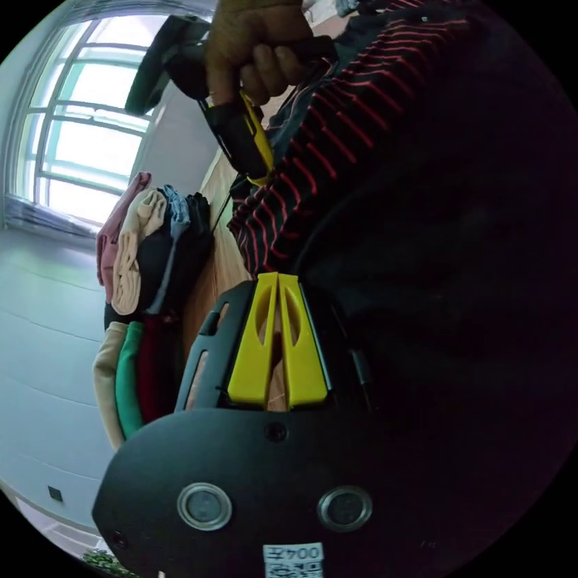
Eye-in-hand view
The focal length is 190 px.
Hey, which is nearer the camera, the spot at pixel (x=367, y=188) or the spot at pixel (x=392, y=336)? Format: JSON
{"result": "spot at pixel (x=392, y=336)"}
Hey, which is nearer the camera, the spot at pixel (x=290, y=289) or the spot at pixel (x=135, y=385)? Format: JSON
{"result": "spot at pixel (x=290, y=289)"}
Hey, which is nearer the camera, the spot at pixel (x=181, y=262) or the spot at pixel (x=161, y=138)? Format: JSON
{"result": "spot at pixel (x=181, y=262)"}
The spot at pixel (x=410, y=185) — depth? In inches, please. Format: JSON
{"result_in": 3.8}
